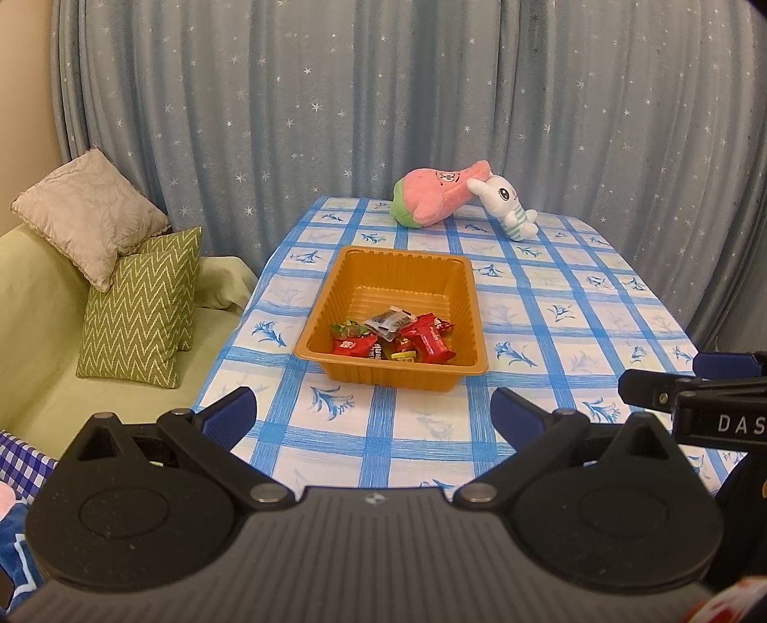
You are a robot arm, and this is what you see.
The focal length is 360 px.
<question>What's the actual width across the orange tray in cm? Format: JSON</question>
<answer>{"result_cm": 21.3}</answer>
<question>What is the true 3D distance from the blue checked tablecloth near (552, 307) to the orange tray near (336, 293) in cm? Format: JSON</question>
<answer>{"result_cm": 36.8}</answer>
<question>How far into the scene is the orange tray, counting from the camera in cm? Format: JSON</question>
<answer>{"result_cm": 50.8}</answer>
